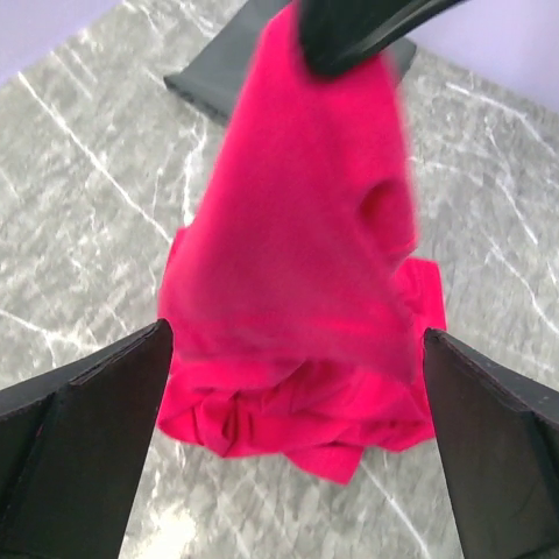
Distance the end effector must still advance to draw even with the red fabric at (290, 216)?
=> 0.7 cm
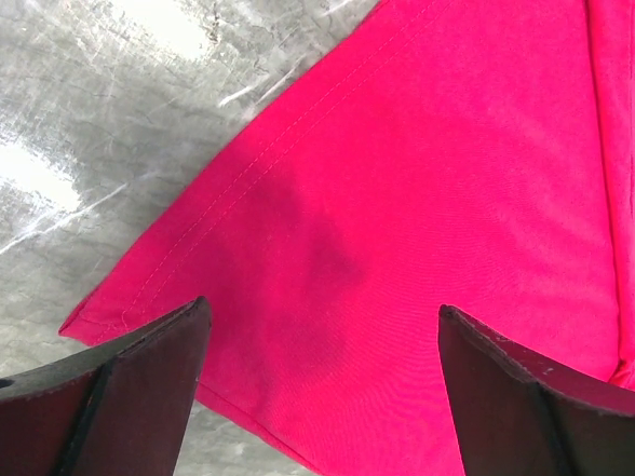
Distance the end effector must still advance to draw even with the red cloth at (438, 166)?
=> 9.7 cm
